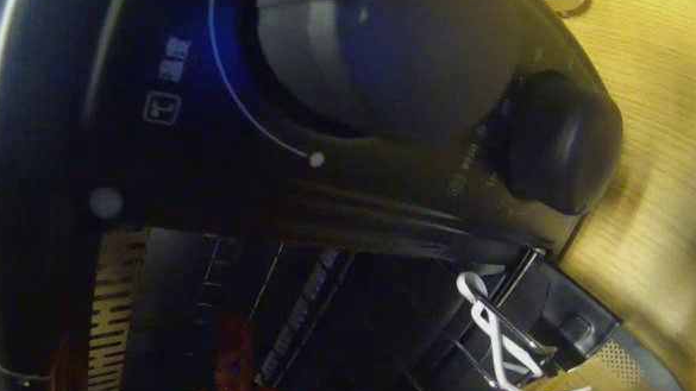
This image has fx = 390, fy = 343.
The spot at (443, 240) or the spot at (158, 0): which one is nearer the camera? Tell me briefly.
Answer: The spot at (158, 0), it seems.
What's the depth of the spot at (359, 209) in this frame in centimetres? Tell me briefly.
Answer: 7.0 centimetres.
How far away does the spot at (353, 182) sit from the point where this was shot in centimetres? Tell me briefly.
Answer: 6.6 centimetres or so.
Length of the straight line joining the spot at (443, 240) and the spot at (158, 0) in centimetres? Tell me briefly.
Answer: I get 8.5 centimetres.
